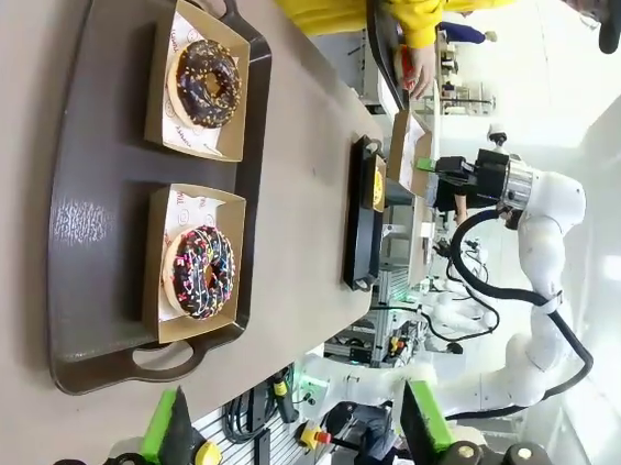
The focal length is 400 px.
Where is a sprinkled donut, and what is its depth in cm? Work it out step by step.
Position in the image: (199, 265)
Endpoints: (198, 228), (198, 318)
Apparent size = 318 - 228 = 90 px
Actual size: about 8.9 cm
Depth = focal length * actual size / apparent size = 400 * 8.9 / 90 = 39.6 cm
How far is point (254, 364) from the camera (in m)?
0.587
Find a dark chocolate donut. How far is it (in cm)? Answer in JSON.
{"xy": [207, 61], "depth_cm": 34.8}
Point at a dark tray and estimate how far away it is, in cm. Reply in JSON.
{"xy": [109, 170], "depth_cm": 30.5}
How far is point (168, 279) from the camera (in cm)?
35.6
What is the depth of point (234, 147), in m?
0.426
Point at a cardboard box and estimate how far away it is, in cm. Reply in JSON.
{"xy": [158, 124], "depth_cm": 30.8}
